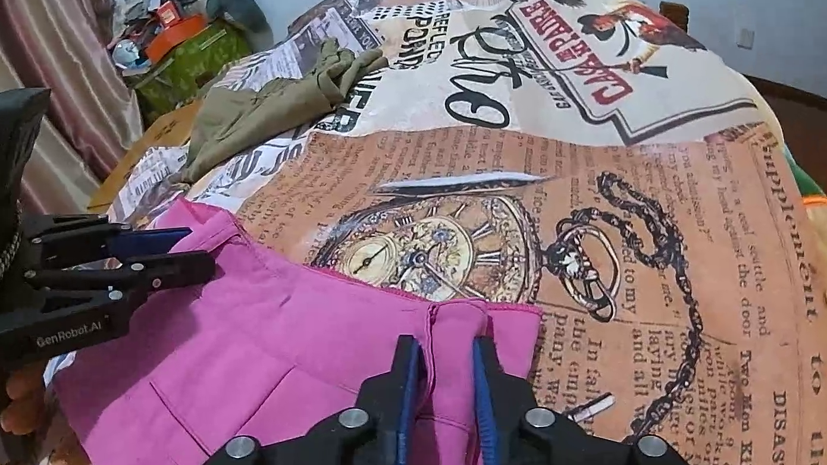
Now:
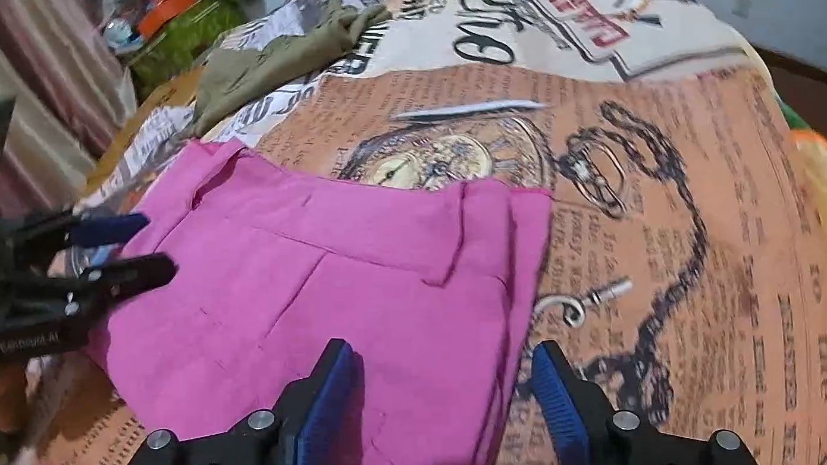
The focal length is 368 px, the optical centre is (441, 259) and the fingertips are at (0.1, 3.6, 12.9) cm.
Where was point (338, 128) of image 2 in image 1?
[321, 196]
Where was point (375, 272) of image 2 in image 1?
[338, 396]
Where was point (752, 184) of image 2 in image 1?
[757, 265]
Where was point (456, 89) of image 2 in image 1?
[444, 156]
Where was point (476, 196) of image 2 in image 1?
[446, 322]
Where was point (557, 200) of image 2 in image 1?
[540, 302]
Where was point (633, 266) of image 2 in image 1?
[617, 379]
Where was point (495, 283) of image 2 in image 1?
[458, 433]
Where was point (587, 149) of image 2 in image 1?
[579, 236]
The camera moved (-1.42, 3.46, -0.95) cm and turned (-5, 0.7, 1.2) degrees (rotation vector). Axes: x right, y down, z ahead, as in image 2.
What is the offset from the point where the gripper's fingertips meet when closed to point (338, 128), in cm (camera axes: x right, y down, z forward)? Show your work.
In image 1: (321, 196)
Lens distortion: too large to triangulate
Depth by eye ≈ 26.5 cm
Right of the camera ≈ -8.0 cm
Down from the camera ≈ -10.2 cm
From the fingertips = (right, down, depth) − fingertips = (-8.0, -10.2, 26.5) − (0.1, 3.6, 12.9) = (-8.1, -13.8, 13.6) cm
Between the fingers? no
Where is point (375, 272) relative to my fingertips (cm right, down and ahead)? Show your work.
In image 1: (338, 396)
Lens distortion: too large to triangulate
Depth by eye ≈ 14.1 cm
Right of the camera = (x − centre x) × depth / focal length = (375 − 441) × 14.1 / 368 = -2.5 cm
Down from the camera = (y − centre y) × depth / focal length = (272 − 259) × 14.1 / 368 = 0.5 cm
From the fingertips = (right, down, depth) − fingertips = (-2.5, 0.5, 14.1) − (0.1, 3.6, 12.9) = (-2.6, -3.1, 1.2) cm
Between the fingers? no
